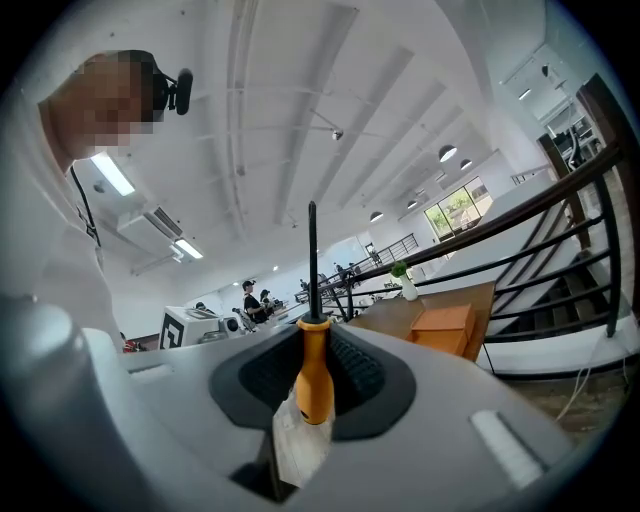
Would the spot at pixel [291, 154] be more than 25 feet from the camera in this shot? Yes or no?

no

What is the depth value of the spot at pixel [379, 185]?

Roughly 20.3 feet.

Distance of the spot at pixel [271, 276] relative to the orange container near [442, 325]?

Roughly 17.7 feet in a straight line.

